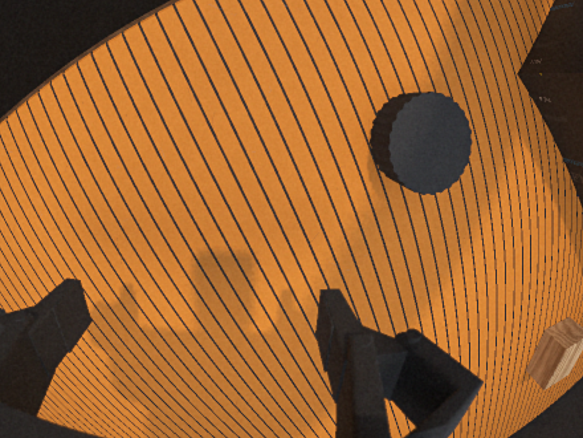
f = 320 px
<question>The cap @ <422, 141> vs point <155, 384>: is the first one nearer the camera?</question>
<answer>yes</answer>
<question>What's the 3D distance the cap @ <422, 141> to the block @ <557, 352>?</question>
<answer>305 mm</answer>
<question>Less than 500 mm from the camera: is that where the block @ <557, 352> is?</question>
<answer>yes</answer>
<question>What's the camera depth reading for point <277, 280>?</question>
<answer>190 mm</answer>
